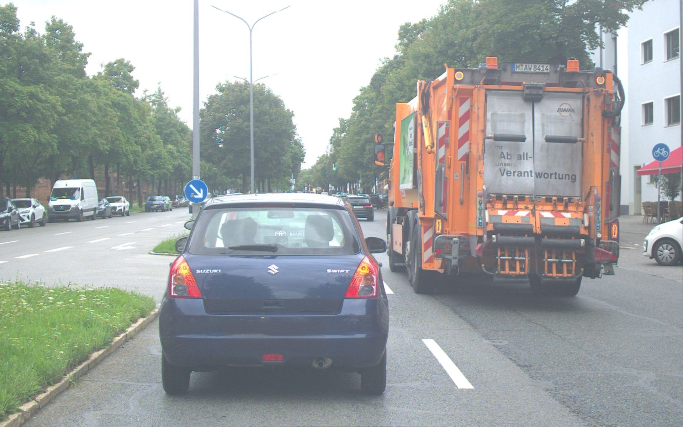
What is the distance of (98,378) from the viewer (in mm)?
9883

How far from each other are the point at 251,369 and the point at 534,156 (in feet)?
25.0

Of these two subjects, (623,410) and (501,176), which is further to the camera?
(501,176)

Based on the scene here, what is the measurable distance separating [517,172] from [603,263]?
1750 millimetres

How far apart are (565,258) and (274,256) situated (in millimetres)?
7199

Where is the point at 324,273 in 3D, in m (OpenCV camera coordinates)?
(-0.10, 0.46, 8.66)

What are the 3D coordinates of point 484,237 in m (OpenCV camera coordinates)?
(1.88, 0.36, 15.76)

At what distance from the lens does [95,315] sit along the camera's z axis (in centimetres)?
1141

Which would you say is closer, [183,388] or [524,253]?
[183,388]

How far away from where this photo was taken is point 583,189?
50.9 feet

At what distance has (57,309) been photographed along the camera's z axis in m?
12.1

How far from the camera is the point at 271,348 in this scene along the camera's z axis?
8.53 meters

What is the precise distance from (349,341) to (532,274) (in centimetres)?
703

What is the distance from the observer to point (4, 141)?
210ft

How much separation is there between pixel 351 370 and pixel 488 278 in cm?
885

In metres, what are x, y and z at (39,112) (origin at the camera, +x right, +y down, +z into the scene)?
(-15.71, -5.01, 63.90)

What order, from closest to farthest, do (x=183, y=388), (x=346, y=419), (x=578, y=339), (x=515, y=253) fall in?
(x=346, y=419), (x=183, y=388), (x=578, y=339), (x=515, y=253)

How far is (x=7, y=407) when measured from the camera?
7.62 meters

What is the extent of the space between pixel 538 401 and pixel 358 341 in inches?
57.4

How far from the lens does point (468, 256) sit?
1565 centimetres

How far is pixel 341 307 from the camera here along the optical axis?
8632mm

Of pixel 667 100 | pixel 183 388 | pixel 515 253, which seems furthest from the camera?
pixel 667 100

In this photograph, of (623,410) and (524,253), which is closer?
(623,410)
